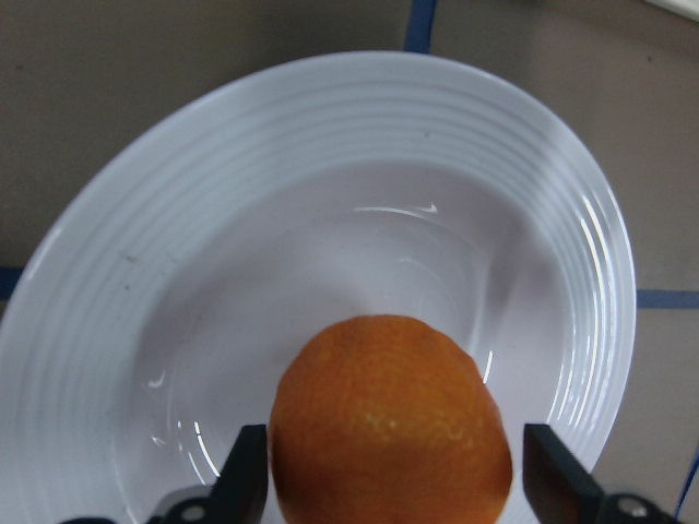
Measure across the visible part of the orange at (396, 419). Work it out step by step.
Real size ≈ 6.7 cm
Opposite edges: (271, 419), (500, 419)
Apparent size = 500 − 271 = 229 px
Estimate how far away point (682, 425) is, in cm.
29.6
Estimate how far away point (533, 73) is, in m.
0.194
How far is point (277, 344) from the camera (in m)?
0.176
